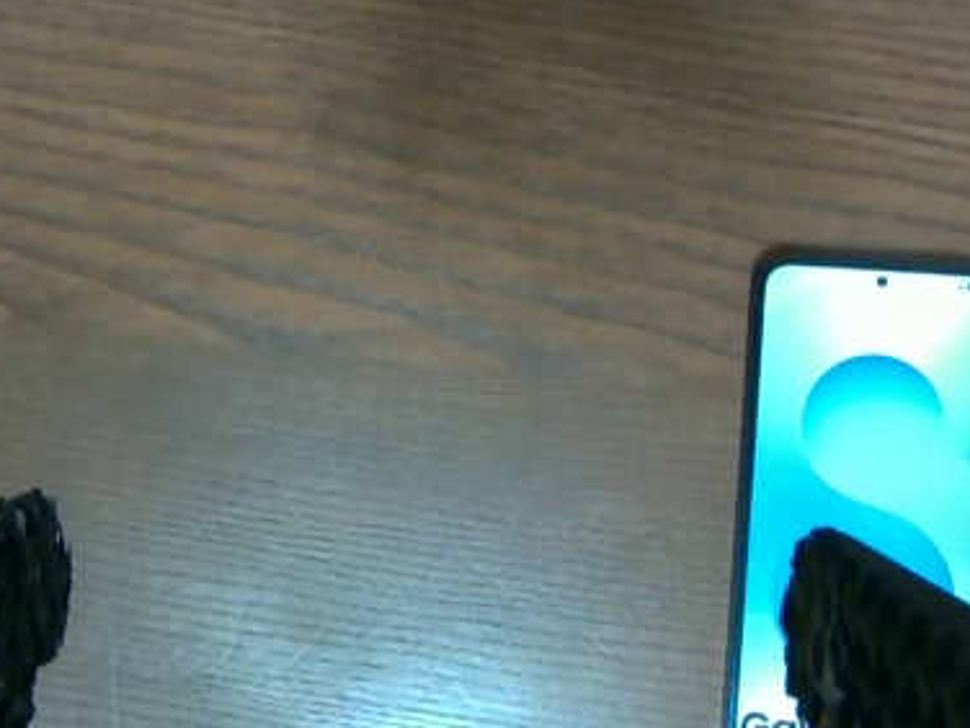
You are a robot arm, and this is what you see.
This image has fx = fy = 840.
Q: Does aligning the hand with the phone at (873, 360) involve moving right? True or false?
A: true
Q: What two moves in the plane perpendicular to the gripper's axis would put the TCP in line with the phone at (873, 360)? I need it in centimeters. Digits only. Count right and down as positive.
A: 13.9, 6.2
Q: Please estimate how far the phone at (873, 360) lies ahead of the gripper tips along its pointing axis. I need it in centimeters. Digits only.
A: 15.0
